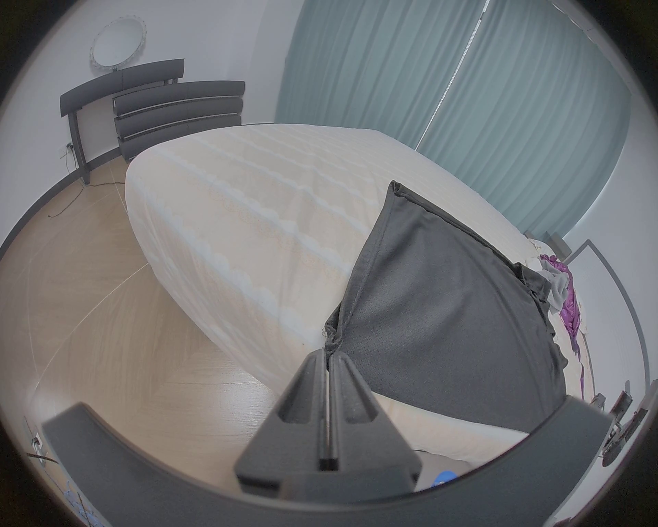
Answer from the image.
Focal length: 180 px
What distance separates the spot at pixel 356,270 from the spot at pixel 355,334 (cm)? ~6.5 cm
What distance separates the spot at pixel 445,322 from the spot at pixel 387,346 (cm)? ~7.5 cm
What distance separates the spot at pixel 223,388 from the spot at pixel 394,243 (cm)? ~52.5 cm
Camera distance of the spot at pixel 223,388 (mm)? Roughly 367 mm.
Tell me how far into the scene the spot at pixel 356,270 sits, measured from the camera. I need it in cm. Looks like 17.2 cm.
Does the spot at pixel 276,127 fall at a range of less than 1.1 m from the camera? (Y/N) Y
